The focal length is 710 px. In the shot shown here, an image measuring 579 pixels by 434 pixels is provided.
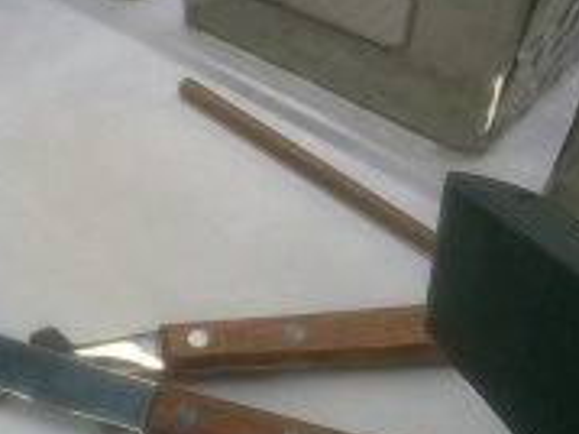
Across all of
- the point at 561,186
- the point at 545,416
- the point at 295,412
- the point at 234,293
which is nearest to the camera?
the point at 545,416

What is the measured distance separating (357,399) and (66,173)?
13.0 cm

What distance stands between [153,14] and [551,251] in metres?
0.28

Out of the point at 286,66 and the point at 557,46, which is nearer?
the point at 557,46

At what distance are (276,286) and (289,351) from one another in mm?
33

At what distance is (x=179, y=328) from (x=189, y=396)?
21 millimetres

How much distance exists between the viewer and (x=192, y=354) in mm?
192

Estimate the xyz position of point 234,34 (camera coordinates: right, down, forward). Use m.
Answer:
(-0.024, -0.080, 0.307)

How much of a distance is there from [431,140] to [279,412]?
0.13 meters

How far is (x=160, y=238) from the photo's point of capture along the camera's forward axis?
0.24 metres

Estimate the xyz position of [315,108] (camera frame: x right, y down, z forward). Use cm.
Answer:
(0.9, -4.4, 28.8)

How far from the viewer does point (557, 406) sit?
0.281 feet

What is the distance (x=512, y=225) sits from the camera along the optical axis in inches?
3.57

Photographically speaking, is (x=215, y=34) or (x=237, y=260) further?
(x=215, y=34)

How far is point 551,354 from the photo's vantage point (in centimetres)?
8.6

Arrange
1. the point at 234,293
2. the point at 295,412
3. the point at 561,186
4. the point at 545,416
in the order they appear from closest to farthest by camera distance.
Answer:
the point at 545,416 → the point at 295,412 → the point at 234,293 → the point at 561,186

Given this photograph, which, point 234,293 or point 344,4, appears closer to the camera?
point 234,293

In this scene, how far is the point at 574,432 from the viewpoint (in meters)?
0.08

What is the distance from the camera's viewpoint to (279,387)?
203 millimetres

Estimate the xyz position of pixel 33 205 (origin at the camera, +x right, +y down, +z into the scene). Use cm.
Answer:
(-9.2, -0.4, 24.2)

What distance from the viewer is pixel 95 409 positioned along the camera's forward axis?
0.596 ft

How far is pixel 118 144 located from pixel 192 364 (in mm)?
108

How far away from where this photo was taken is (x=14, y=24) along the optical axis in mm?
323
